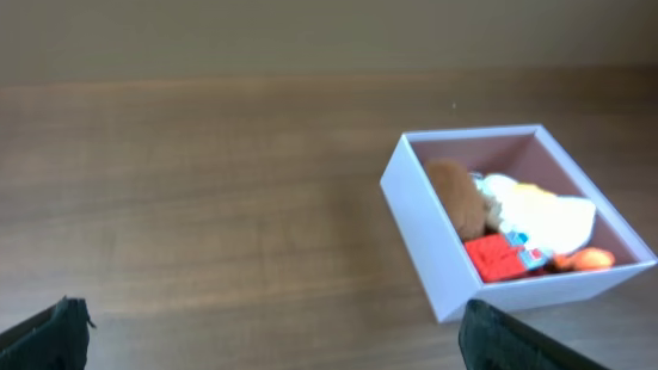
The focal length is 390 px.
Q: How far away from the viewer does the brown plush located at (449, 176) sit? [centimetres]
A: 42.3cm
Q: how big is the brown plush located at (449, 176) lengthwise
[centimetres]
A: 9.2cm
